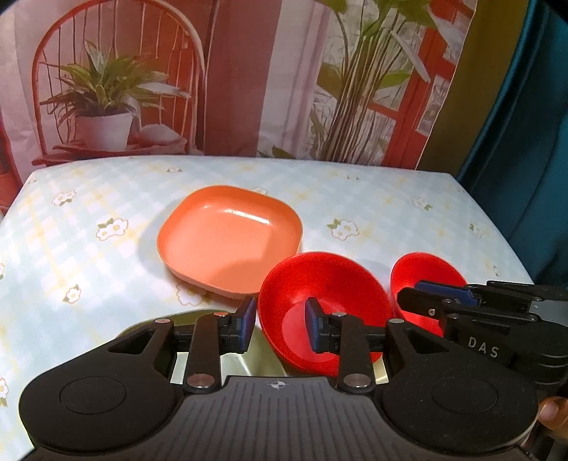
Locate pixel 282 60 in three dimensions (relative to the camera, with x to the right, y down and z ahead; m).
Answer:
(0.007, -0.326, 0.405)

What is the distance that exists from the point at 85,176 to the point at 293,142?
422 mm

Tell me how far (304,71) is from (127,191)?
377 mm

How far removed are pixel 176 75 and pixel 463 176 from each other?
2.715 feet

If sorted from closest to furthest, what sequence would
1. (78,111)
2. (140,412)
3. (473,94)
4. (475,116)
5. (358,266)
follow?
(140,412)
(358,266)
(78,111)
(473,94)
(475,116)

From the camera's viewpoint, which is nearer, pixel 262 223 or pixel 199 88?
pixel 262 223

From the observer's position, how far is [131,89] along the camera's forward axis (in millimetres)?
393

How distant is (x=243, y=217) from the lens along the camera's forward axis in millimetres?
336

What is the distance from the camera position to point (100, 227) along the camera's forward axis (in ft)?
0.971

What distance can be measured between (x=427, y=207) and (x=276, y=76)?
377mm

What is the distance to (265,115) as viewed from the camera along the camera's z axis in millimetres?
490

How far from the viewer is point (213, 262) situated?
286 millimetres

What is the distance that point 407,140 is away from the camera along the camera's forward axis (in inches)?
21.20

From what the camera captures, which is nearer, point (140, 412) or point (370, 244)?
point (140, 412)

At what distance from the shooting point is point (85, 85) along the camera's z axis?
35.5 centimetres

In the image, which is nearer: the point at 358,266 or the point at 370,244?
the point at 358,266

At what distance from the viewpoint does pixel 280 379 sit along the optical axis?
0.061m

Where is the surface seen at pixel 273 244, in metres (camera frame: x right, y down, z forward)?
(-0.006, 0.006, 0.318)

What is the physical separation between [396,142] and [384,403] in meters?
0.608

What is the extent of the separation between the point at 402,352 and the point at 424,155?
0.650 meters

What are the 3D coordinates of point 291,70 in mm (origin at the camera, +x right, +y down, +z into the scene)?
(24, -313, 422)

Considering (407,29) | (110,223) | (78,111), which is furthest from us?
(78,111)

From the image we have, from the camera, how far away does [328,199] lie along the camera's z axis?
409 mm
